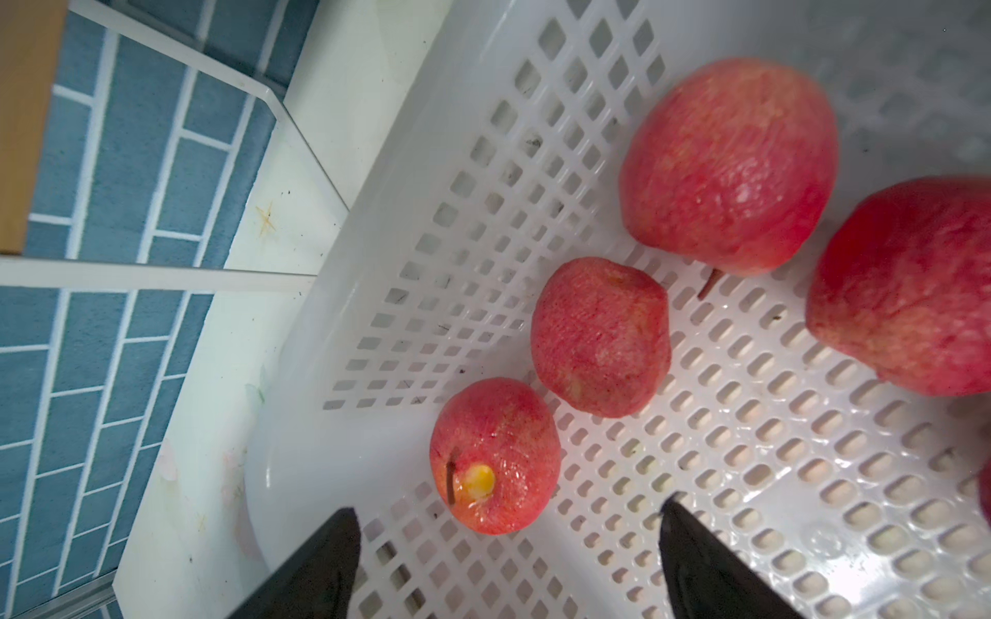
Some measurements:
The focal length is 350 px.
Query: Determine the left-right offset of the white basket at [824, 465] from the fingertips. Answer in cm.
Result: 12.6 centimeters to the right.
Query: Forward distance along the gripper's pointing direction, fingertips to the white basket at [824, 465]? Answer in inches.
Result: 1.4 inches.
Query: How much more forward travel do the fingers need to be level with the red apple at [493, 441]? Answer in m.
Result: 0.046 meters.
